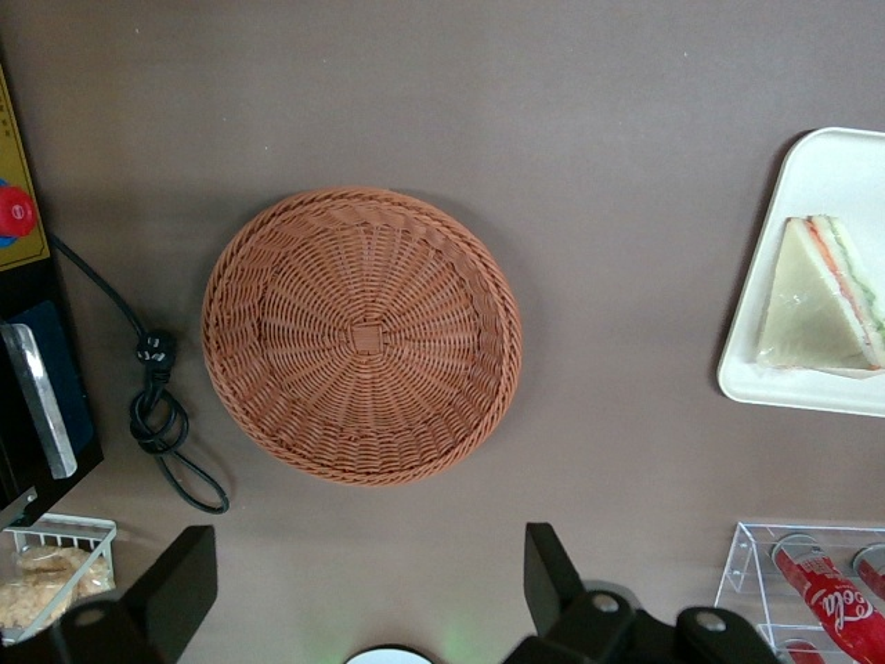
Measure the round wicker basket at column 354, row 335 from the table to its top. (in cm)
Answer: 5.9 cm
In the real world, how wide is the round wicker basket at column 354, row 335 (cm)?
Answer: 28.7 cm
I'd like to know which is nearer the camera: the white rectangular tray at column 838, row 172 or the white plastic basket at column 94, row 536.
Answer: the white rectangular tray
